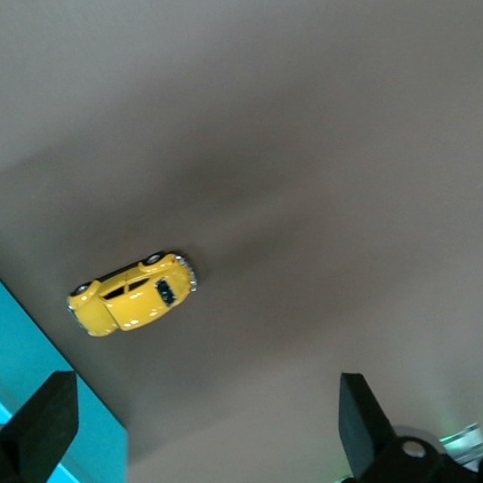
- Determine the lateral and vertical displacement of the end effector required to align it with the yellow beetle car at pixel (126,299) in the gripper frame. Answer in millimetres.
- To line the gripper up with the yellow beetle car at pixel (126,299) in its own frame, it should move 81 millimetres to the left and 25 millimetres down.
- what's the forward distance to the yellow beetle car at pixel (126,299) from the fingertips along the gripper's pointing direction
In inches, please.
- The gripper's remaining advance to be level with the yellow beetle car at pixel (126,299) is 7.7 inches.
